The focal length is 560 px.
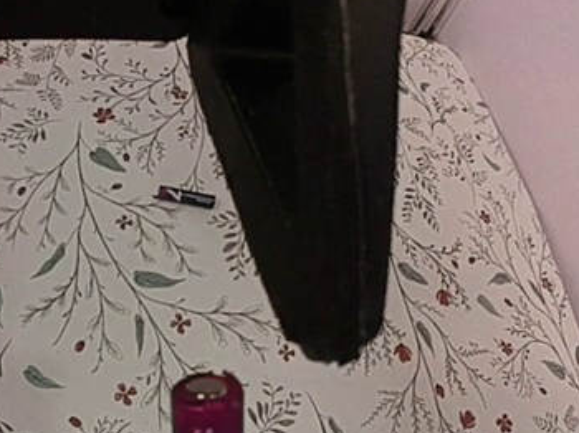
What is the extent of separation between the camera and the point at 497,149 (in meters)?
0.63

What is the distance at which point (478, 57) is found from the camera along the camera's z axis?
698mm

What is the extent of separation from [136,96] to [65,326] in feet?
0.73

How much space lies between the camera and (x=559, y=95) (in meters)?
0.57

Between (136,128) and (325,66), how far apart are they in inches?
16.54

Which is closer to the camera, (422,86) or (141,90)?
(141,90)

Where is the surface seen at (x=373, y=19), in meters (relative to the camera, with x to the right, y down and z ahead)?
(0.009, -0.021, 0.057)

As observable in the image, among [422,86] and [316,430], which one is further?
[422,86]

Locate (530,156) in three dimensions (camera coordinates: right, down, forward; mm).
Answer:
(279, -74, 615)

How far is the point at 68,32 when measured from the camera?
10.4 cm

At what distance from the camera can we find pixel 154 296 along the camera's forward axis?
36.8 cm

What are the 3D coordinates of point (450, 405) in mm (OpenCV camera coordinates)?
(127, 140, 404)

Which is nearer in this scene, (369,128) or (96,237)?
(369,128)

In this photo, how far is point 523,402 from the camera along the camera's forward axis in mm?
434

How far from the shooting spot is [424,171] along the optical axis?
0.55 metres

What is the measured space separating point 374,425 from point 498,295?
0.20 metres

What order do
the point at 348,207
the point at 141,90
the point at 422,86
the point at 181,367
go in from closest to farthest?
the point at 348,207
the point at 181,367
the point at 141,90
the point at 422,86

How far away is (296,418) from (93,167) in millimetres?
238

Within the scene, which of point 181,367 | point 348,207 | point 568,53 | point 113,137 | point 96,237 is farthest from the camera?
point 568,53

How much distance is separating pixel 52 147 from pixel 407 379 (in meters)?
0.32

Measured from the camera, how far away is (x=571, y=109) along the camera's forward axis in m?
0.56

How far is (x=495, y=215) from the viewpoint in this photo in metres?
0.56

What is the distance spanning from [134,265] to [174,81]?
0.20 meters
